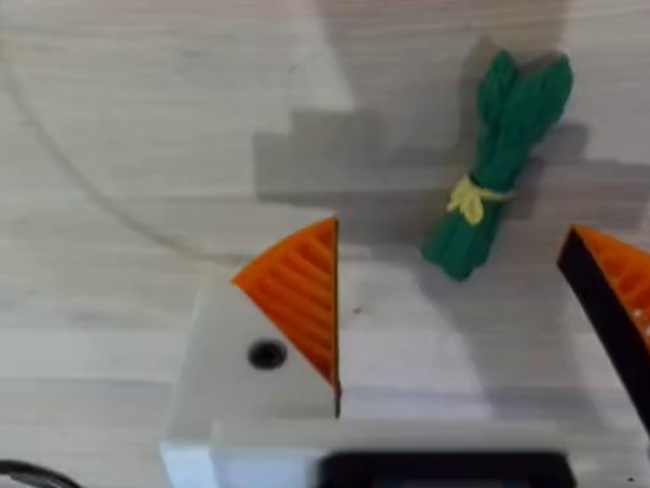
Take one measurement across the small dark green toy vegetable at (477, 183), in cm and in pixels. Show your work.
Physical span ≈ 9.4 cm
Endpoints: (437, 264), (537, 66)
Span in pixels = √((537 - 437)² + (264 - 66)²) = 222 px
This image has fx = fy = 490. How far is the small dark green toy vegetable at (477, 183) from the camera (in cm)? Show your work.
Distance from the camera = focal length · physical span / span in pixels = 490 · 9.4 / 222 = 20.7 cm
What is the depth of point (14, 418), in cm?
34.6
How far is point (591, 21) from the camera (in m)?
0.196
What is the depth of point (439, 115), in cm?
22.0
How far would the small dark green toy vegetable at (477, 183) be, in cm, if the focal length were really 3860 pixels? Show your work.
Distance from the camera = focal length · physical span / span in pixels = 3860 · 9.4 / 222 = 163.4 cm
